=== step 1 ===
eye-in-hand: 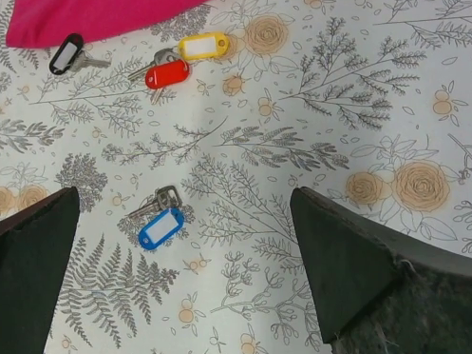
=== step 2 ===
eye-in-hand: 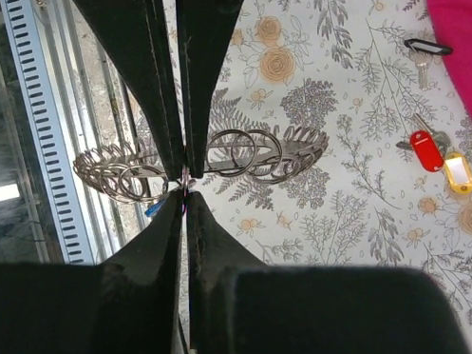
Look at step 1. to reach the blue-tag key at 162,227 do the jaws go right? no
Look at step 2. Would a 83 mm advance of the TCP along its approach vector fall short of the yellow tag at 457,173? yes
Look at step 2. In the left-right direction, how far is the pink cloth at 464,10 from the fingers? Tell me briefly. Probably 289 mm to the right.
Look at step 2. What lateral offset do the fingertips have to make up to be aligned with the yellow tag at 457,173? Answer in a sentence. It's 302 mm to the right.
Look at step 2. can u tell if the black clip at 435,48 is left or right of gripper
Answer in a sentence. I'm going with right.
